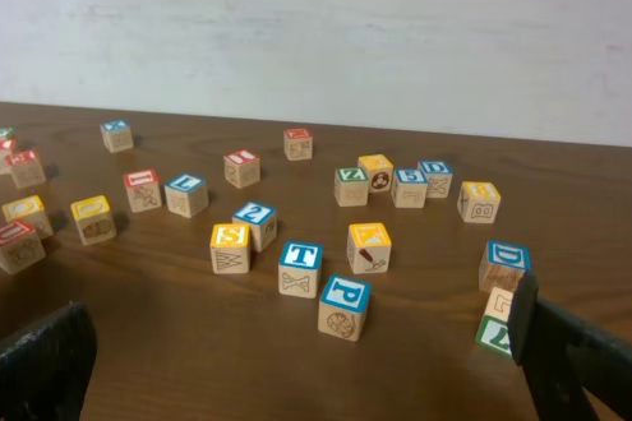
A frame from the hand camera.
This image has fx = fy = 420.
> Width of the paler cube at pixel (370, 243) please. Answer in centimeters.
3.6
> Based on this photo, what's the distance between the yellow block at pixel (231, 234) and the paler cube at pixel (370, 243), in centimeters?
11.5
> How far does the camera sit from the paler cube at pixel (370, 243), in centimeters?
34.1
